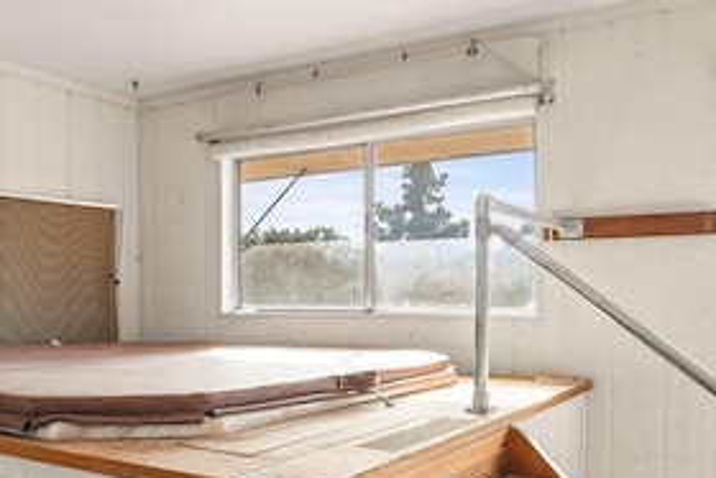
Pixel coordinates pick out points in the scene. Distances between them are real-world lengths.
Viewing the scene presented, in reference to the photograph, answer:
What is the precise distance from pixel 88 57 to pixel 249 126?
0.90 m

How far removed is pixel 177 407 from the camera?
5.78 ft

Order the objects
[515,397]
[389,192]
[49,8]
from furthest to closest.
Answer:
1. [389,192]
2. [49,8]
3. [515,397]

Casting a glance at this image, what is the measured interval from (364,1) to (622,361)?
189 cm

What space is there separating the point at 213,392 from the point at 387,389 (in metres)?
0.81

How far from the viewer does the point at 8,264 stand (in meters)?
3.87

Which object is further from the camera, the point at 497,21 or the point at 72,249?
the point at 72,249

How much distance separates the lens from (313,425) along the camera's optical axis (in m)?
1.99

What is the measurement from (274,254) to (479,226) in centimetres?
224

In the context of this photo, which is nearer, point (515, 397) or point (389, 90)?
point (515, 397)

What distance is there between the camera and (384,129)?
3.74 meters

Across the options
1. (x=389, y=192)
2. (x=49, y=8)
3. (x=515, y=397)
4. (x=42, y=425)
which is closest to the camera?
(x=42, y=425)

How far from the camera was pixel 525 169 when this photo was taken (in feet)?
11.7

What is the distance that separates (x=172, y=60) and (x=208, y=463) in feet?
9.58

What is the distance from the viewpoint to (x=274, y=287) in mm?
4254

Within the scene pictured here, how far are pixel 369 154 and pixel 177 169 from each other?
129cm

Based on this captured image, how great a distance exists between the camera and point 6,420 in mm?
1755

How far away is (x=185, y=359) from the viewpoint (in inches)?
124

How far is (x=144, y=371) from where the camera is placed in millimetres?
2583

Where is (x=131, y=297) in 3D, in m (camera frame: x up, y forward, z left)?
(-0.38, 4.60, 1.42)

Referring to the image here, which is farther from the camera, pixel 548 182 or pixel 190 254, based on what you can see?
pixel 190 254

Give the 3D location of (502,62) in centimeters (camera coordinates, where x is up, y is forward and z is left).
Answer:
(81, 355, -67)

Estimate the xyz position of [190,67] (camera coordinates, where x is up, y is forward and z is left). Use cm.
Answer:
(92, 412, 92)
